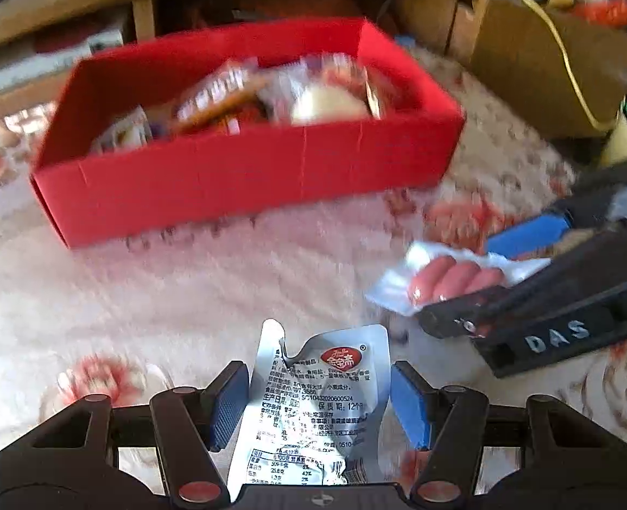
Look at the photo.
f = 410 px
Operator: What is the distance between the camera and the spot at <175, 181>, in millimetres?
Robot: ~232 mm
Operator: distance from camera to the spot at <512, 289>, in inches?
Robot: ~5.6 in
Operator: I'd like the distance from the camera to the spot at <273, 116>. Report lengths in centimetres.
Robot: ~29.6 cm
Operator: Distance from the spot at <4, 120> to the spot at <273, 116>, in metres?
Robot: ~0.297 m
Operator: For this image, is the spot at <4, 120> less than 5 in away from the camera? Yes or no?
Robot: no
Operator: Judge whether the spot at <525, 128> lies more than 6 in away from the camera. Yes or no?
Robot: yes
